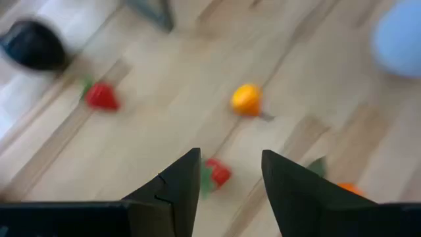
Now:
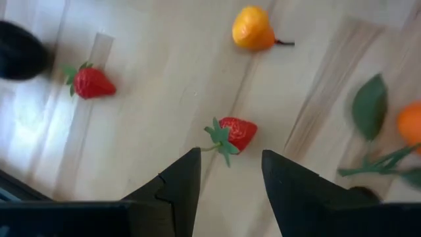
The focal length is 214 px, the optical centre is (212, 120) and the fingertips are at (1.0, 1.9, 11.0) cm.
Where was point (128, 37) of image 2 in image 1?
[146, 71]
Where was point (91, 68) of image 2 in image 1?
[106, 84]
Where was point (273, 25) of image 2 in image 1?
[261, 100]
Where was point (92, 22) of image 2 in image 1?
[119, 48]
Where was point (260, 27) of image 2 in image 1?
[254, 100]
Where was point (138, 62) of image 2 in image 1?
[147, 93]
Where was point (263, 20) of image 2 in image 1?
[257, 95]
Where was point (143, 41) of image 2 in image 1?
[157, 79]
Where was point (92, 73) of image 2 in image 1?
[106, 88]
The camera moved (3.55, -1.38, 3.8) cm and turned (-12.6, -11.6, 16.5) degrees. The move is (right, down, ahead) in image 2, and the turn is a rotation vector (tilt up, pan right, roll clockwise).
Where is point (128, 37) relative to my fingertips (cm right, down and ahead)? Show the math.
In image 1: (146, 71)
Lens distortion: small
Without the rotation = (146, 71) rotated by (12.6, 11.6, -16.5) degrees = (170, 38)
Parallax in x = 170 - 128 = 42 px
Pixels from centre = 170 - 212 = -42 px
Depth = (focal length × move right - pixels from centre × move ahead) / parallax = (214 × 3.55 - (-42) × 3.8) / 42 = (759.7 - (-159.6)) / 42 = 919.3 / 42 = 21.9 cm
Right of the camera = (x - centre x) × depth / focal length = (128 - 212) × 21.9 / 214 = -8.6 cm
Down from the camera = (y - centre y) × depth / focal length = (37 - 120) × 21.9 / 214 = -8.5 cm
From the fingertips = (right, down, depth) - fingertips = (-8.6, -8.5, 21.9) - (1.0, 1.9, 11.0) = (-9.6, -10.4, 10.9) cm
Would closing now pinch that exact spot? no
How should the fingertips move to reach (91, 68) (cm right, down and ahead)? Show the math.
In image 1: (106, 84)
Lens distortion: small
Without the rotation = (106, 84) rotated by (12.6, 11.6, -16.5) degrees = (140, 64)
Parallax in x = 140 - 91 = 49 px
Pixels from centre = 140 - 212 = -72 px
Depth = (focal length × move right - pixels from centre × move ahead) / parallax = (214 × 3.55 - (-72) × 3.8) / 49 = (759.7 - (-273.6)) / 49 = 1033.3 / 49 = 21.1 cm
Right of the camera = (x - centre x) × depth / focal length = (91 - 212) × 21.1 / 214 = -11.9 cm
Down from the camera = (y - centre y) × depth / focal length = (68 - 120) × 21.1 / 214 = -5.1 cm
From the fingertips = (right, down, depth) - fingertips = (-11.9, -5.1, 21.1) - (1.0, 1.9, 11.0) = (-12.9, -7.0, 10.1) cm
Would closing now pinch that exact spot? no
